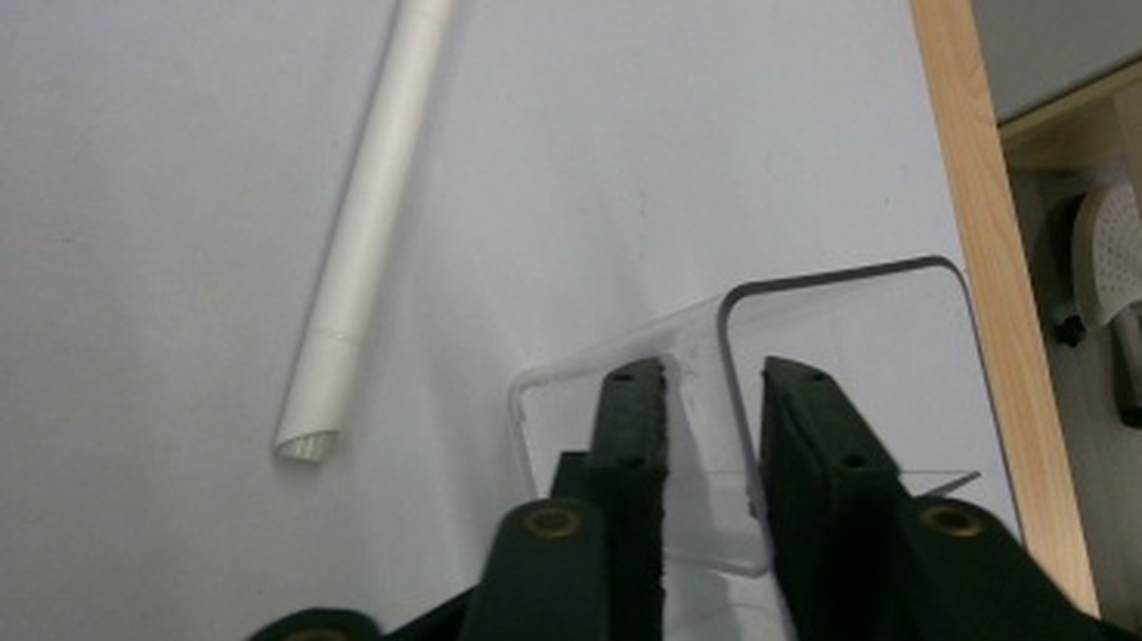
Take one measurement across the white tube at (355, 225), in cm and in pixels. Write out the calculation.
Actual size ≈ 1.4 cm
Endpoints: (335, 220), (391, 236)
Size in pixels = sqrt((391 - 335)^2 + (236 - 220)^2) = 58 px
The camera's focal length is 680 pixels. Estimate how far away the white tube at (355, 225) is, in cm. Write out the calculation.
Distance = focal length * actual size / size in pixels = 680 * 1.4 / 58 = 16.4 cm
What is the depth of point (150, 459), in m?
0.141
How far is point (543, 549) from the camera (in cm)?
6.5
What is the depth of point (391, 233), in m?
0.172
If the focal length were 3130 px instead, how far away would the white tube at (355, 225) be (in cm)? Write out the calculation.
Distance = focal length * actual size / size in pixels = 3130 * 1.4 / 58 = 75.6 cm
